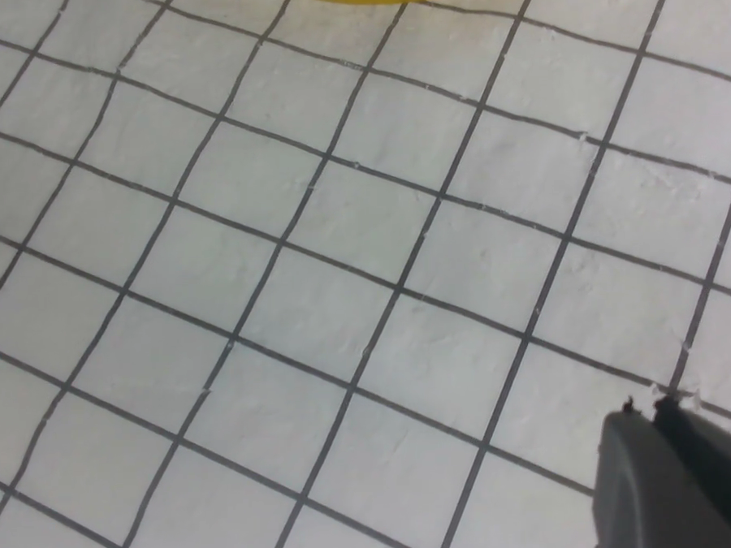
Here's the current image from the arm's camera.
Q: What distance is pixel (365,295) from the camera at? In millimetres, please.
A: Its depth is about 266 millimetres.
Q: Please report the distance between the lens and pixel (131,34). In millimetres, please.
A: The depth is 327 millimetres.
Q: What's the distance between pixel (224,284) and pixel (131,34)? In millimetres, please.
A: ~131 millimetres
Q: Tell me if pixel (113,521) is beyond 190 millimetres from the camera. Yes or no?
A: Yes.
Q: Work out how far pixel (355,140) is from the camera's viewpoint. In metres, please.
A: Estimated at 0.291 metres.
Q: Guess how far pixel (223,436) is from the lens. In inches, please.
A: It's about 10.0 inches away.
